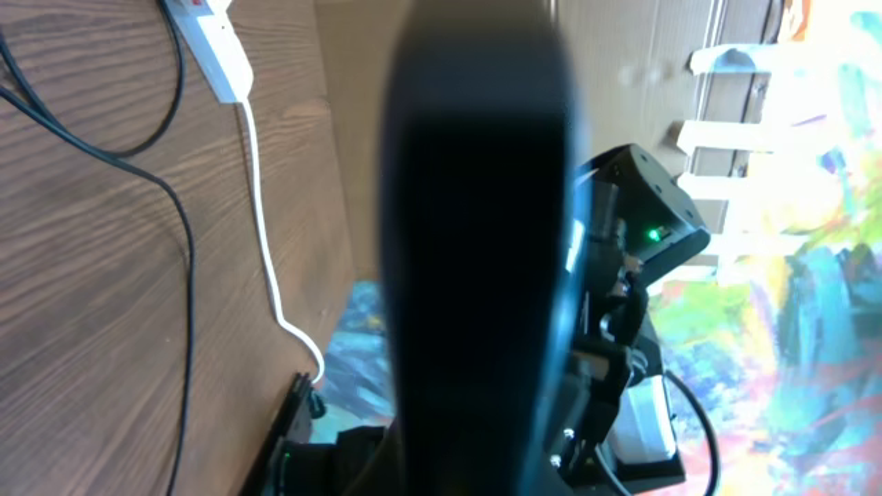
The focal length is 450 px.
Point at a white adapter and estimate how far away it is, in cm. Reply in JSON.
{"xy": [203, 22], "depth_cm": 42.2}
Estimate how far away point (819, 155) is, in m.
0.935
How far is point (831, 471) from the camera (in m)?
1.318
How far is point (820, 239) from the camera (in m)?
1.018
